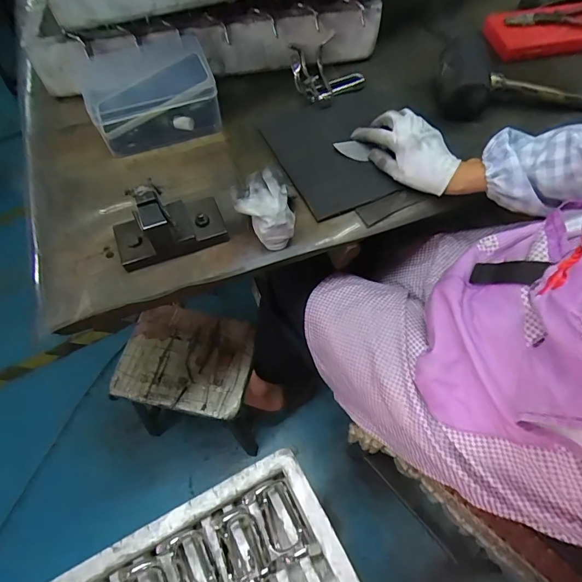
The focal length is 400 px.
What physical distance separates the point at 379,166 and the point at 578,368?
1.260 ft

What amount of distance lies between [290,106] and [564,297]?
52.0 cm

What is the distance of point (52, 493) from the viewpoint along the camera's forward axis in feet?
3.871

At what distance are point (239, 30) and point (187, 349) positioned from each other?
1.972 ft

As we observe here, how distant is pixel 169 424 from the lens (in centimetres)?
120.4

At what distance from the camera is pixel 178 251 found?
499 millimetres

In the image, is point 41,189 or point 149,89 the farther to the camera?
point 149,89

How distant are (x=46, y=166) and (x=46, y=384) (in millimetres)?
883

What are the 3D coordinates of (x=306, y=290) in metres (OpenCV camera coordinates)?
(0.024, 0.000, 0.640)

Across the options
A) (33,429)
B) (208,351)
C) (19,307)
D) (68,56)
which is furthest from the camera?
(19,307)

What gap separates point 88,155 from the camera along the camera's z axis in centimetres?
58.4

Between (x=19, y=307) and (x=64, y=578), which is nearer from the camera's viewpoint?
(x=64, y=578)

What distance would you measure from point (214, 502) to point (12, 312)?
118.6 centimetres

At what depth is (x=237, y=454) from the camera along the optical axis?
1127mm

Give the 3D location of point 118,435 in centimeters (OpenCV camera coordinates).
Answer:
(-53.9, 45.3, 125.0)

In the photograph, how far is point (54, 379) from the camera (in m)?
1.210

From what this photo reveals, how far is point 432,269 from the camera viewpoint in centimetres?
58.9

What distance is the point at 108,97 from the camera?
62.4cm

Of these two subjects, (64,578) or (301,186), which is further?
(301,186)

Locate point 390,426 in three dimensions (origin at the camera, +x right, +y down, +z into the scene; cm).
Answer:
(12.5, 17.1, 50.4)

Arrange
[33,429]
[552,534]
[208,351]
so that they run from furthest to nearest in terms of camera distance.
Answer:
1. [33,429]
2. [208,351]
3. [552,534]

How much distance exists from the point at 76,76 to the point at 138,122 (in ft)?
0.473

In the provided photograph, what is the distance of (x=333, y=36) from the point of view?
653mm
